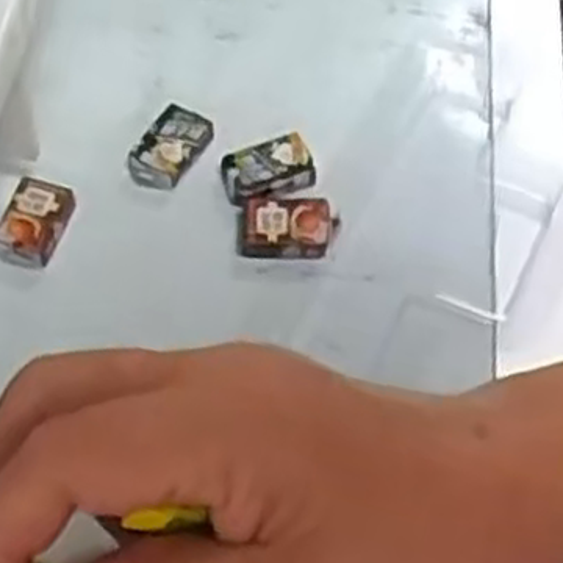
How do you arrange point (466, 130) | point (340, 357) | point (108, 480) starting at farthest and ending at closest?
point (466, 130)
point (340, 357)
point (108, 480)

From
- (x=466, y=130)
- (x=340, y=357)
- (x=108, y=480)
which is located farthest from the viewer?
(x=466, y=130)

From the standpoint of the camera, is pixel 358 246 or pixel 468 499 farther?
pixel 358 246

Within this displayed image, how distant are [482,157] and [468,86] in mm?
33

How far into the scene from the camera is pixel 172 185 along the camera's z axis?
13.43 inches

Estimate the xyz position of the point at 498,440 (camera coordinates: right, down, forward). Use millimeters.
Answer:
(46, 34, 242)

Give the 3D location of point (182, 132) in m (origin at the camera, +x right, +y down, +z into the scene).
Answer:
(-0.031, -0.046, 0.345)

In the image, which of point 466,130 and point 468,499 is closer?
point 468,499

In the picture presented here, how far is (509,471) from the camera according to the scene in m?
0.24

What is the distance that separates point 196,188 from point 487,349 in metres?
0.10

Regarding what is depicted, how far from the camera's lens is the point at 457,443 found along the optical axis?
0.787ft

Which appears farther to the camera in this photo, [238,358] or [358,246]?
[358,246]

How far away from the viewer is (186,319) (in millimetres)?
325

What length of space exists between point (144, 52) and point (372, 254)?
0.359 ft

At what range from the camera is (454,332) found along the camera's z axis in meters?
0.32

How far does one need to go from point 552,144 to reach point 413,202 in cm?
5.1

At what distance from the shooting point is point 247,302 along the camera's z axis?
32.6 cm

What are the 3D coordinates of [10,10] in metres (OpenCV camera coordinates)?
(-0.069, -0.069, 0.282)

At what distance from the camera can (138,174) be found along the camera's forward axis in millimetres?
342

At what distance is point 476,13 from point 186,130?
0.12 metres

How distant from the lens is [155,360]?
242mm

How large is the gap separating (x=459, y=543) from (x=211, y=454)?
5.7 centimetres

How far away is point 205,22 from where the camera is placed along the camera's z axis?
1.252ft
